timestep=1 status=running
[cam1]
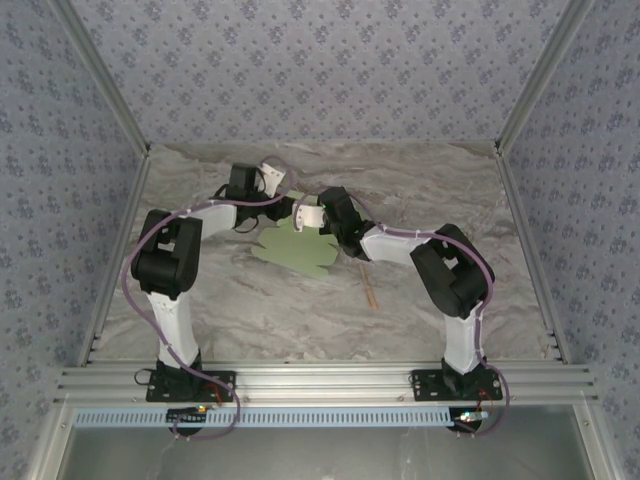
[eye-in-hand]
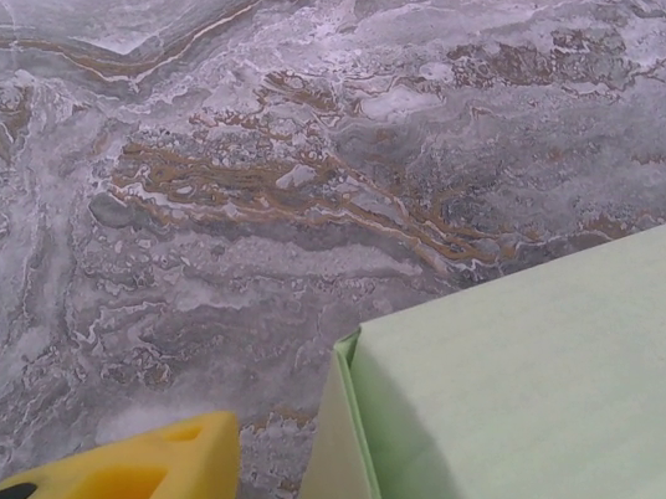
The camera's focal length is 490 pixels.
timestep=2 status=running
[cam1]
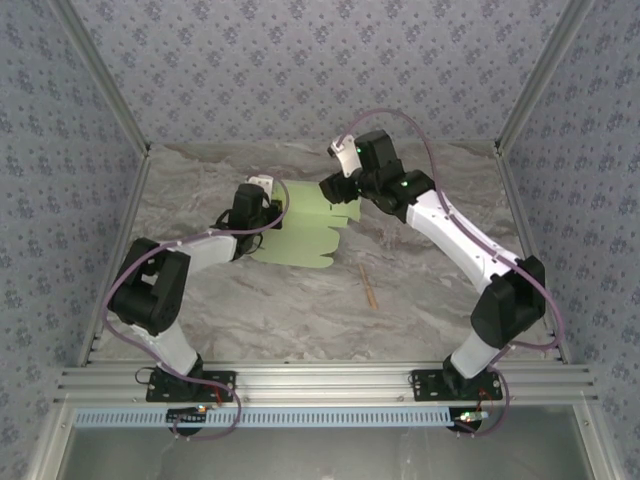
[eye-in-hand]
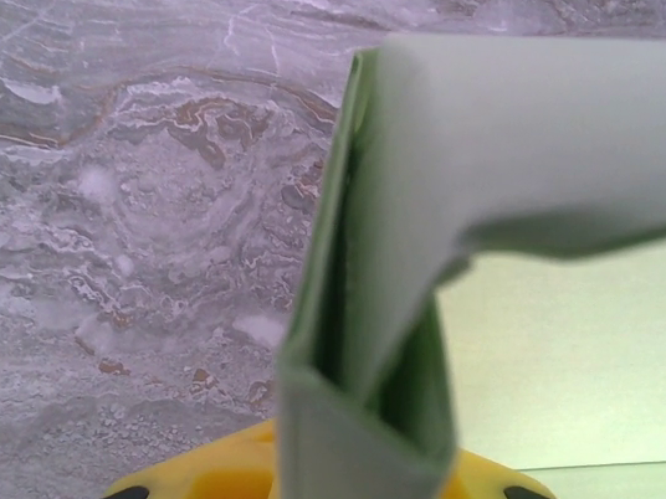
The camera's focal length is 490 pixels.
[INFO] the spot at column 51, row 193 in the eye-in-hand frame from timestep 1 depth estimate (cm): 15.8
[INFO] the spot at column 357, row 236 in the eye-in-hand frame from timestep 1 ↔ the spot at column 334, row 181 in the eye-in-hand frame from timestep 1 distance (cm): 2.4
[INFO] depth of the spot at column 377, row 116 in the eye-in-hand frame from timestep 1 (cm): 20.8
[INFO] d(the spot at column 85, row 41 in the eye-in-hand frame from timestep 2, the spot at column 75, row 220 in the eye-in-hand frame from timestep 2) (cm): 12.4
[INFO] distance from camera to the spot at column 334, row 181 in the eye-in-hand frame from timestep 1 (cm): 18.8
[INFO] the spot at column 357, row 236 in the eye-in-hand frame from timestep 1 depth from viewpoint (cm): 18.1
